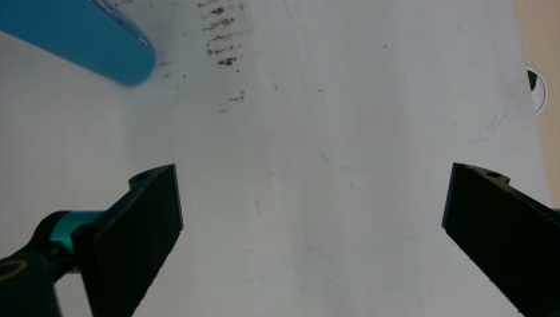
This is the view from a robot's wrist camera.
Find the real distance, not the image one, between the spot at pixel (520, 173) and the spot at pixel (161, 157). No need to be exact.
Approx. 33 cm
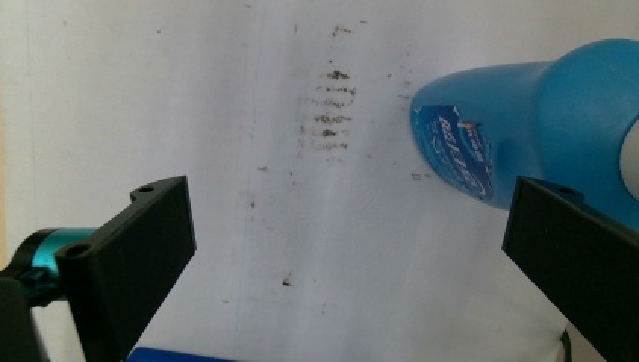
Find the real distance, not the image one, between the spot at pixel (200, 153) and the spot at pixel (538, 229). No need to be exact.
Approx. 24 cm
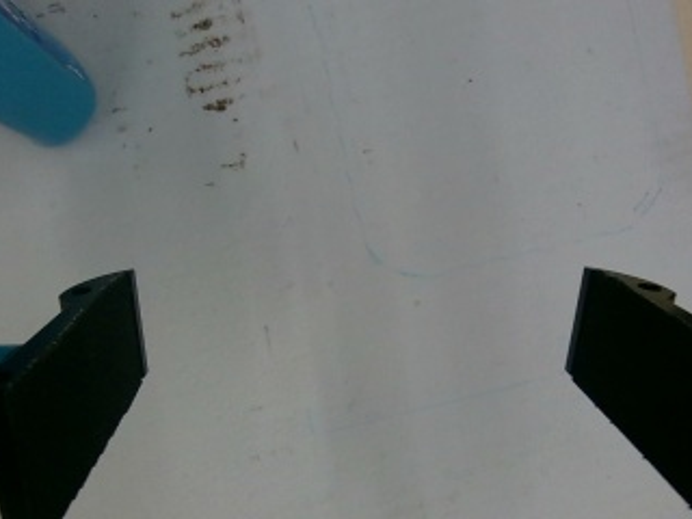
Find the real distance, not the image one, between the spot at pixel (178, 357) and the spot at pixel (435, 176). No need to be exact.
Approx. 17 cm
